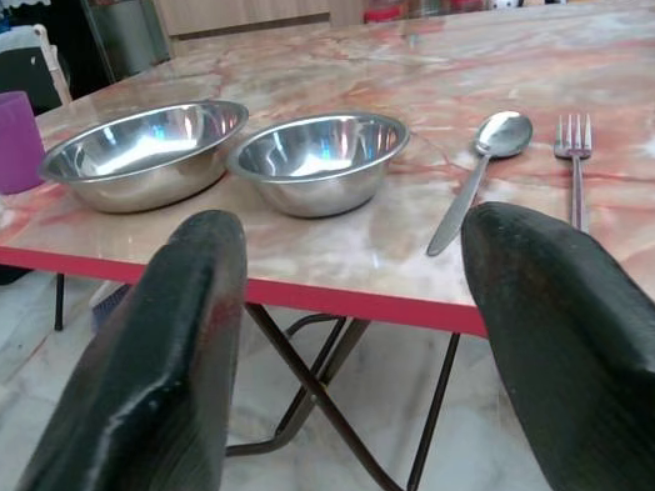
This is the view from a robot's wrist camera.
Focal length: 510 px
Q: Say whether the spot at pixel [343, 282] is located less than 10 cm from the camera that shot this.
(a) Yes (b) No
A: (b) No
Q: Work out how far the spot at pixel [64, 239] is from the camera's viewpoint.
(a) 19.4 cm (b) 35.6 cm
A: (b) 35.6 cm
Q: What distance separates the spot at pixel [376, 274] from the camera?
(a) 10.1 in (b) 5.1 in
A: (a) 10.1 in
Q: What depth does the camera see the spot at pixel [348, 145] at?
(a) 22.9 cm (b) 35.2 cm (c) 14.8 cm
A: (b) 35.2 cm
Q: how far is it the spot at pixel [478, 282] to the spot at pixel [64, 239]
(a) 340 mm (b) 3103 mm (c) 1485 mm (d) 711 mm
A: (a) 340 mm
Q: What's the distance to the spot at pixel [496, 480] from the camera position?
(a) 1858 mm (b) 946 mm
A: (b) 946 mm
